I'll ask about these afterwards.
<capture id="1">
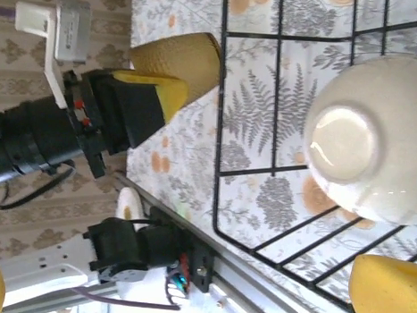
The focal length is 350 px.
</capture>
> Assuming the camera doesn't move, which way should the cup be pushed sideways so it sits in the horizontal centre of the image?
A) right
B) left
B) left
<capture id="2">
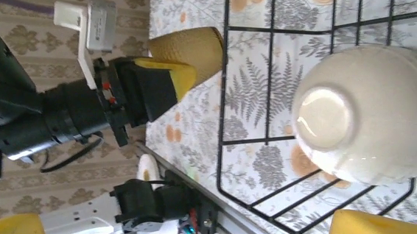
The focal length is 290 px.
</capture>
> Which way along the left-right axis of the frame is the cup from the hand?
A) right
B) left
A) right
